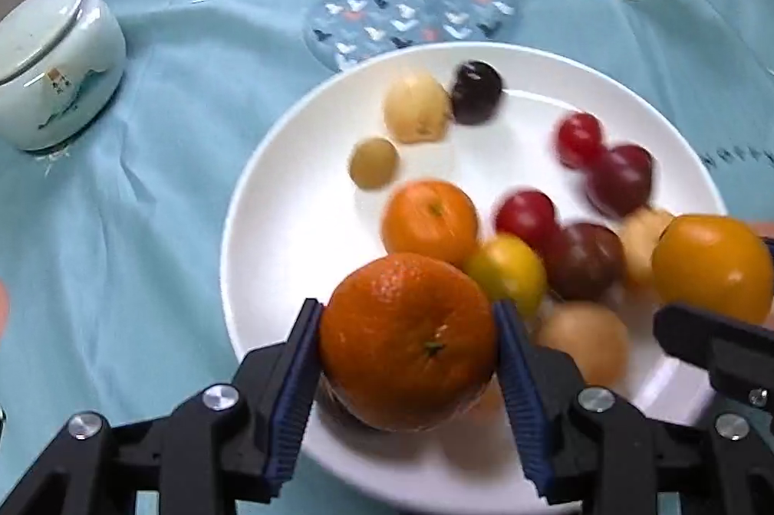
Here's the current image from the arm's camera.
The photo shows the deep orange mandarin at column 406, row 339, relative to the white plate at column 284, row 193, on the right.
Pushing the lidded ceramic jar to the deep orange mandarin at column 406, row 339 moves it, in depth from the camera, closer
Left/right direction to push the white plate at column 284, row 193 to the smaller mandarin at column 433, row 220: right.
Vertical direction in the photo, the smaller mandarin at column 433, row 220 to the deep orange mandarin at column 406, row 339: down.
